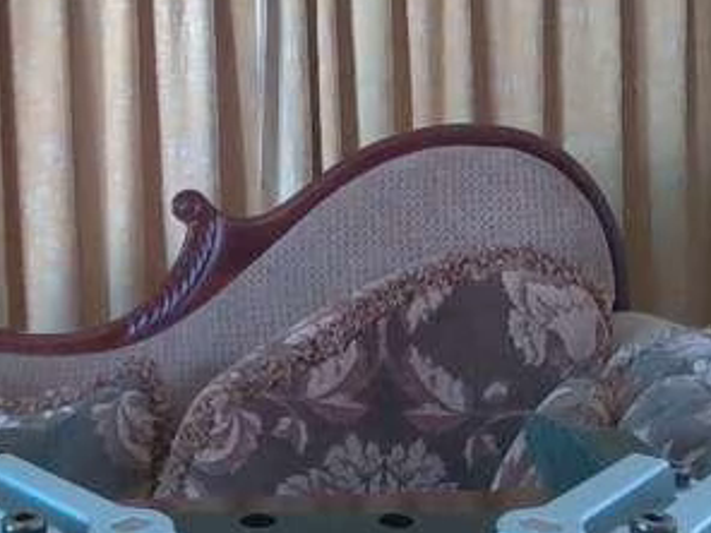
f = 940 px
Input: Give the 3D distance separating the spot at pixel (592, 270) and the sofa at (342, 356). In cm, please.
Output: That's roughly 53.3 centimeters.
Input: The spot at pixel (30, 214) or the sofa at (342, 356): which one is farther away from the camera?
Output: It's the spot at pixel (30, 214).
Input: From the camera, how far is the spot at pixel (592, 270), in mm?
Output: Its depth is about 1772 millimeters.
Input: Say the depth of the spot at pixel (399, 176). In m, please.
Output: I'd estimate 1.769 meters.
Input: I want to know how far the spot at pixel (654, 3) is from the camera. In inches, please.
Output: Approximately 93.5 inches.
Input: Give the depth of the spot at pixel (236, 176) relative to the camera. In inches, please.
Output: Around 89.6 inches.
